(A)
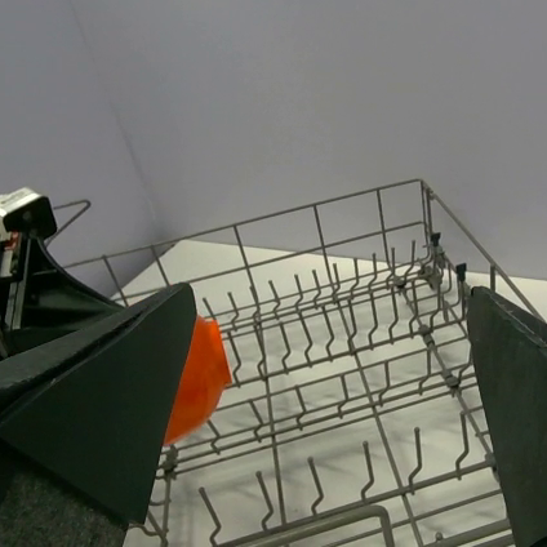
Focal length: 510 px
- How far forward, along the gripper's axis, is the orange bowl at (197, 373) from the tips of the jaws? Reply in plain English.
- Around 0.073m forward.
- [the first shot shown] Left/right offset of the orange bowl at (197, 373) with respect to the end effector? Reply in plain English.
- 0.101m left to line up with the orange bowl at (197, 373).
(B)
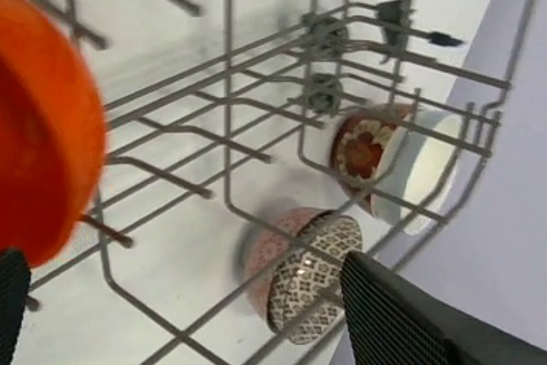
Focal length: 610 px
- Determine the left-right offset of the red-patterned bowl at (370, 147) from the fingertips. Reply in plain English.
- 0.149m right, more or less.
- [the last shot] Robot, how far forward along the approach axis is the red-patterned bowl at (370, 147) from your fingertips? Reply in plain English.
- 0.295m in the pointing direction.
